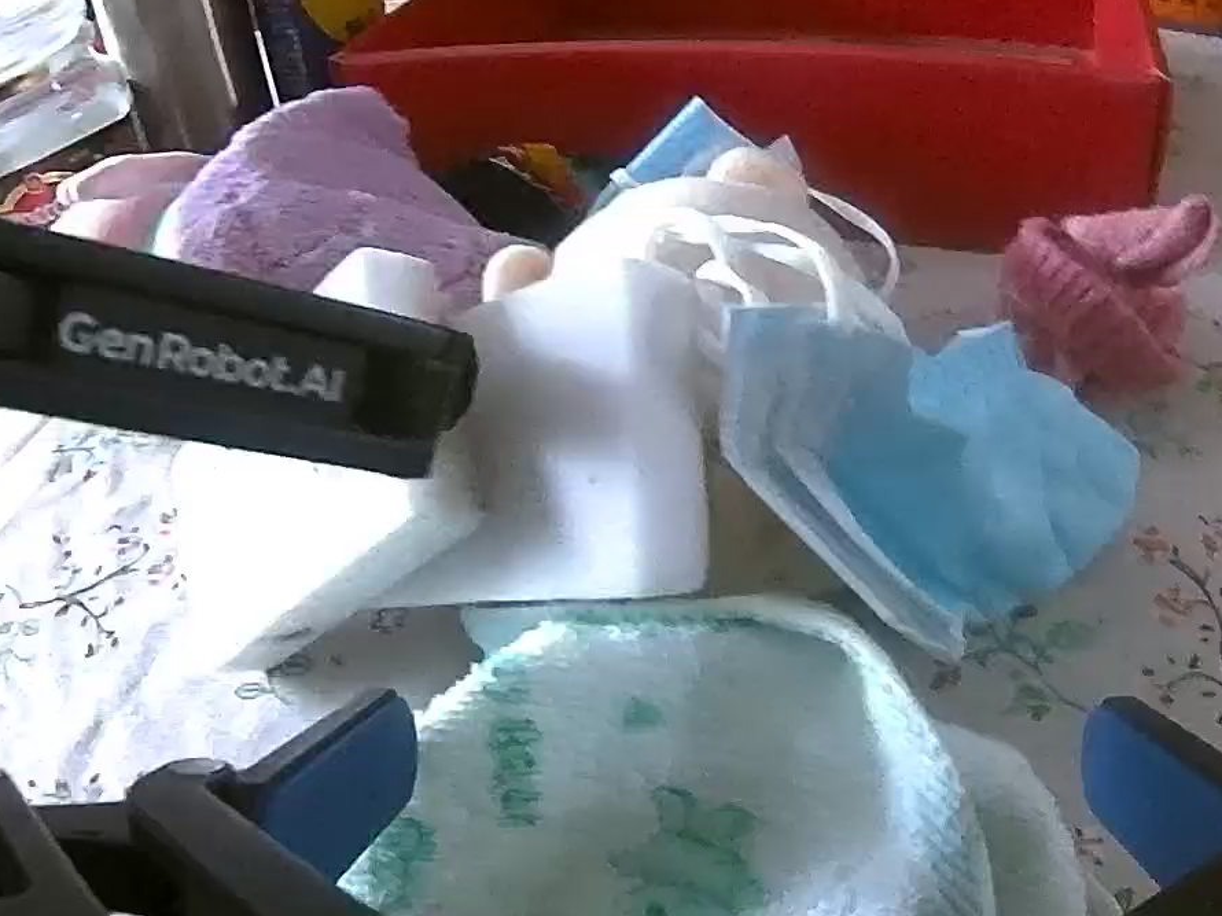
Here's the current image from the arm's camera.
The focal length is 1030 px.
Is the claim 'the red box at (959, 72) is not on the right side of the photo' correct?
no
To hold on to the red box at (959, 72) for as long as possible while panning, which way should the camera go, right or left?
right
